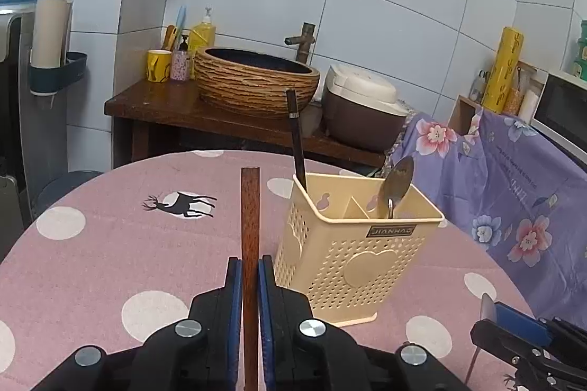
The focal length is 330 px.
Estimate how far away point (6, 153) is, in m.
0.655
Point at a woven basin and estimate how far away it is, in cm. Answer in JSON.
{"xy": [255, 81], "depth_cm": 79.5}
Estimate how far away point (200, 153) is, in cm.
62.9
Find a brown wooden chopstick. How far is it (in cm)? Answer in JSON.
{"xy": [250, 220], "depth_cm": 11.5}
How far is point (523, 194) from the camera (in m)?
0.741
